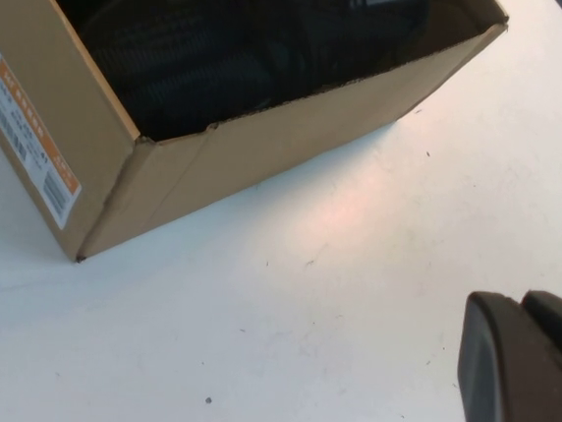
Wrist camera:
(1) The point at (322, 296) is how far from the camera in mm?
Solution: 392
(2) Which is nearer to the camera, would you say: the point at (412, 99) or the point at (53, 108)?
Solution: point at (53, 108)
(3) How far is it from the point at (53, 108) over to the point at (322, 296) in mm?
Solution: 206
